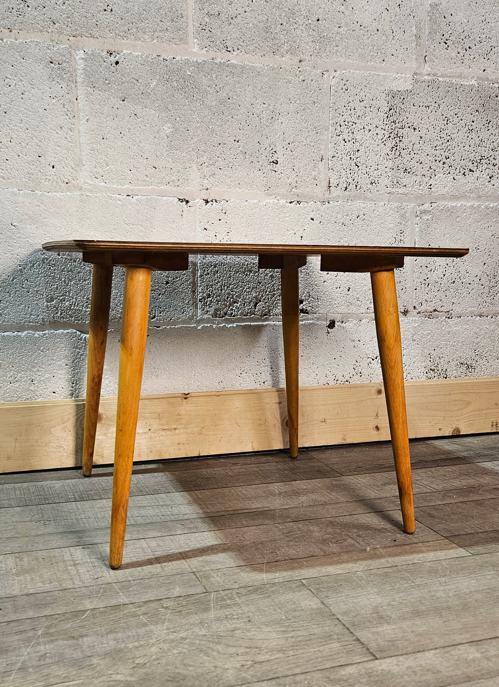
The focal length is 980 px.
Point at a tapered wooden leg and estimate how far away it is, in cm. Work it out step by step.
Pixel: (128, 399)
Edges: (115, 566), (138, 267)
Size in pixels = sqrt((138 - 115)**2 + (566 - 267)**2) = 300 px
Real size ~ 39.4 cm
Depth = focal length * real size / size in pixels = 980 * 39.4 / 300 = 128.7 cm
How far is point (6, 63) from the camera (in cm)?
162.7
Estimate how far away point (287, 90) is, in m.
1.79
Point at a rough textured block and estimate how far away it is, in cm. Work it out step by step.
Pixel: (199, 123)
Edges: (82, 113), (323, 135)
Size in pixels = sqrt((323 - 82)**2 + (135 - 113)**2) = 242 px
Real size ~ 43.2 cm
Depth = focal length * real size / size in pixels = 980 * 43.2 / 242 = 174.9 cm
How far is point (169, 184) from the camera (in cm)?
173.3
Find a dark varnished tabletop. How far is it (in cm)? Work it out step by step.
Pixel: (252, 250)
Edges: (42, 246), (465, 253)
Size in pixels = sqrt((465 - 42)**2 + (253 - 246)**2) = 423 px
Real size ~ 55.7 cm
Depth = focal length * real size / size in pixels = 980 * 55.7 / 423 = 129.0 cm
